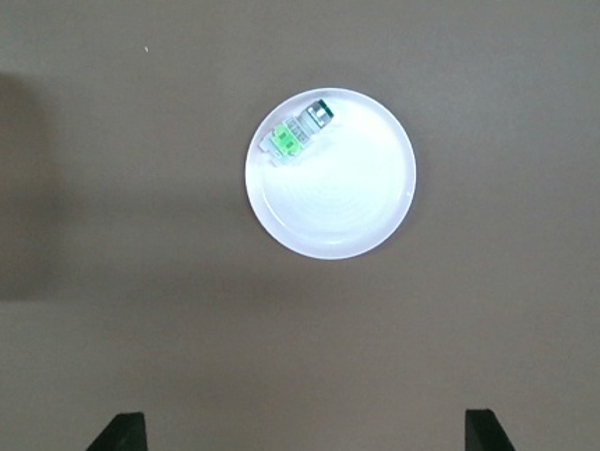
A string stretched from the spot at (461, 295) to the spot at (408, 239) would measure 0.090 m.
The spot at (77, 67) sits 0.601 m from the camera.
The spot at (507, 56) is at a depth of 0.564 m.
A string stretched from the spot at (77, 67) to the spot at (567, 238) would measure 0.573 m.
The spot at (408, 239) is at a depth of 0.603 m.
The spot at (263, 254) is at a depth of 0.618 m.
The distance of the spot at (263, 254) from the spot at (401, 151) is about 0.193 m.
